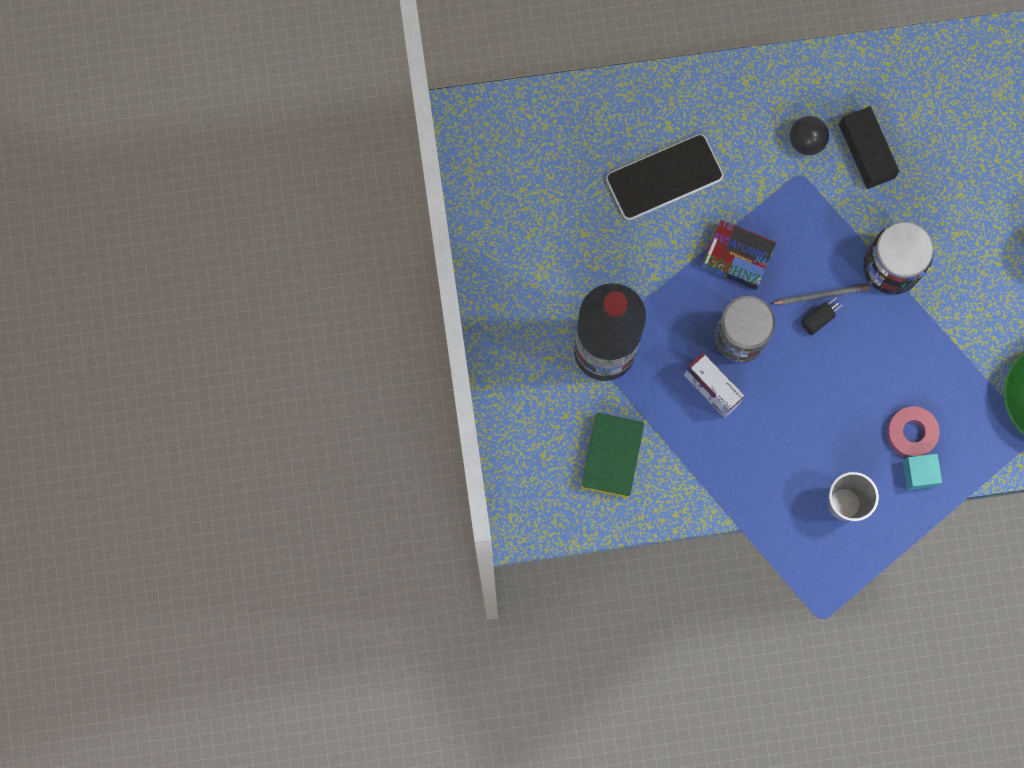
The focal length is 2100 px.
**What's the camera's distance to the box at <868, 147>? Answer in m. Leave out the unit.**
3.00

**What's the camera's distance to the spot at pixel <875, 225>? Answer in m. Leave out the unit.**
3.02

**What's the camera's distance to the cup at <852, 497>? Answer in m. Leave out the unit.**
2.94

**What's the camera's distance to the charger at <819, 317>? Answer in m. Leave out the unit.**
2.96

**What's the camera's distance to the spot at pixel <715, 405>? Answer in m. Leave out the unit.**
2.95

**What's the camera's distance to the can at <744, 329>? Answer in m. Leave out the unit.**
2.88

